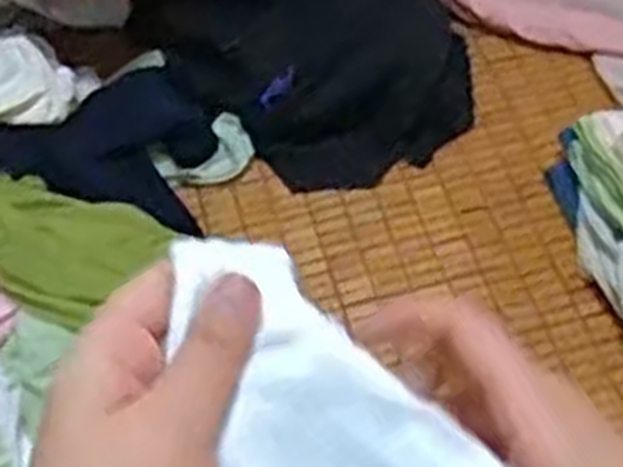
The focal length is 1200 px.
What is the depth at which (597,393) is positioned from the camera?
98.7 centimetres

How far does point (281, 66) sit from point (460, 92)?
180 millimetres

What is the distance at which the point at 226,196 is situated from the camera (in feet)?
3.786

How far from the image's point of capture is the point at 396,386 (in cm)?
35.3

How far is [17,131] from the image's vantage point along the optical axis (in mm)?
1105

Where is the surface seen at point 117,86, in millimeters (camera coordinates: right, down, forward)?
(-187, -142, 1150)

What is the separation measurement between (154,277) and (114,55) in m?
0.950

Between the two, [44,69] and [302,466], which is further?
[44,69]

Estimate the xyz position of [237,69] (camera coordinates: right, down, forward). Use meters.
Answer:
(-0.074, -0.164, 1.187)

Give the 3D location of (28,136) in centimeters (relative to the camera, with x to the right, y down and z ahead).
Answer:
(-26.3, -9.1, 110.9)

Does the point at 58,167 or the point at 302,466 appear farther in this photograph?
the point at 58,167

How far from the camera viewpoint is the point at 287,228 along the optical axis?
1113 mm

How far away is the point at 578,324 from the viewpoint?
102.7 centimetres

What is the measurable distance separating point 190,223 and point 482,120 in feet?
1.012

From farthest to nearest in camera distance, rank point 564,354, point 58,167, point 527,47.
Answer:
point 527,47, point 58,167, point 564,354

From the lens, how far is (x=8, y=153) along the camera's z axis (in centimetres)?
109.9

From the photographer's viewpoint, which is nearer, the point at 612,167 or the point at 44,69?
the point at 612,167

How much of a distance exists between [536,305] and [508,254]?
6.6cm

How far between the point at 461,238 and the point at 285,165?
0.188m

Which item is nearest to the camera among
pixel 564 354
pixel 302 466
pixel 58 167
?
pixel 302 466

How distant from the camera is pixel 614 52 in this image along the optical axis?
3.964 feet

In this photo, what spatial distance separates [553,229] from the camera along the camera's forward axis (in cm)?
111.5

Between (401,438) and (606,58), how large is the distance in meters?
0.931
